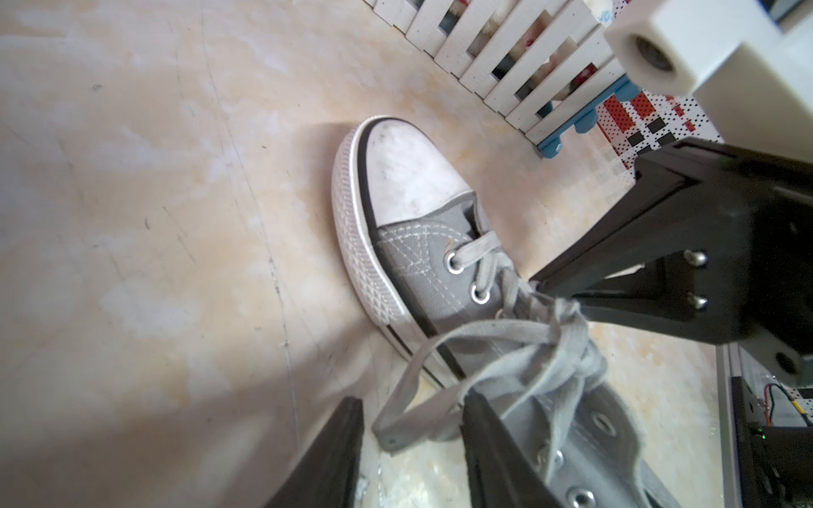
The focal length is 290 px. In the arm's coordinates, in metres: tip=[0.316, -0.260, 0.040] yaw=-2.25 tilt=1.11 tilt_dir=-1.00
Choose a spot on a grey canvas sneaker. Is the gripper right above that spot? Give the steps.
Grey canvas sneaker: pixel (498, 339)
Where the gripper would land: (411, 412)
Gap right in the picture ~ 0.029 m
Gap up in the picture ~ 0.023 m
Picture right, in the arm's axes = (cos(yaw), sin(yaw)) = (cos(-2.25), sin(-2.25)) = (-0.628, -0.778)
Picture up, in the arm's axes = (-sin(yaw), cos(yaw)) = (0.778, -0.628)
Move = gap right * picture right + gap up * picture up = 0.029 * (-0.628, -0.778) + 0.023 * (0.778, -0.628) = (0.000, -0.037) m
New position = tip + move = (0.316, -0.260) + (0.000, -0.037) = (0.316, -0.297) m
Distance to move = sqrt(0.000**2 + (-0.037)**2) = 0.037 m
Lined up (within 0.02 m)? 0.037 >= 0.02, so no
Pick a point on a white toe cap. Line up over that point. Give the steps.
White toe cap: pixel (413, 180)
Where the gripper would land: (411, 412)
Gap right in the picture ~ -0.008 m
Gap up in the picture ~ 0.083 m
Picture right, in the arm's axes = (cos(yaw), sin(yaw)) = (cos(-2.25), sin(-2.25)) = (-0.628, -0.778)
Picture up, in the arm's axes = (-sin(yaw), cos(yaw)) = (0.778, -0.628)
Move = gap right * picture right + gap up * picture up = -0.008 * (-0.628, -0.778) + 0.083 * (0.778, -0.628) = (0.070, -0.046) m
New position = tip + move = (0.316, -0.260) + (0.070, -0.046) = (0.386, -0.306) m
Distance to move = sqrt(0.070**2 + (-0.046)**2) = 0.084 m
Lined up to begin with (within 0.02 m)? 0.084 >= 0.02, so no
